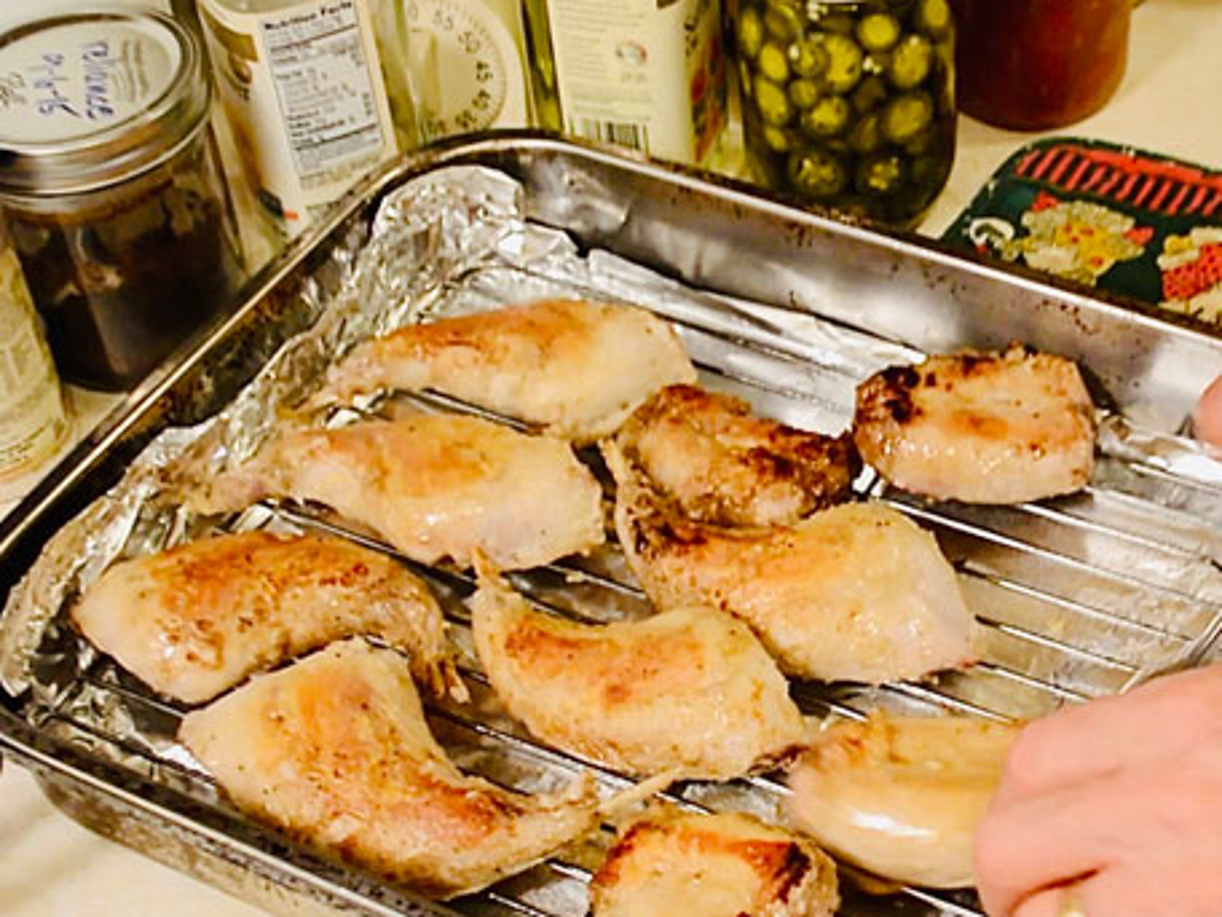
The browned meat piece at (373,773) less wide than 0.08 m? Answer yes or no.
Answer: yes
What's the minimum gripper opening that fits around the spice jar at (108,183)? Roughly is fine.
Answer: 0.08 m
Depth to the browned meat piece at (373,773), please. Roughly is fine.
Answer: 0.91 m
